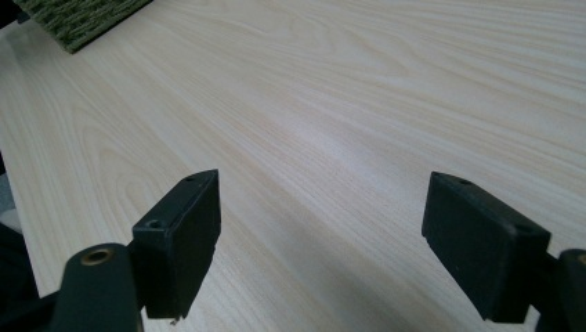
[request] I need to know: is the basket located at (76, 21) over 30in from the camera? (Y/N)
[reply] N
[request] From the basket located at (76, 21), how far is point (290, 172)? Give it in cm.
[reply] 32.6cm
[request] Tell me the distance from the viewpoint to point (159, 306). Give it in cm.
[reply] 6.7cm
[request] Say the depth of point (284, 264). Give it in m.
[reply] 0.139m
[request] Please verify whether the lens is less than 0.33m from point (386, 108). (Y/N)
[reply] Y
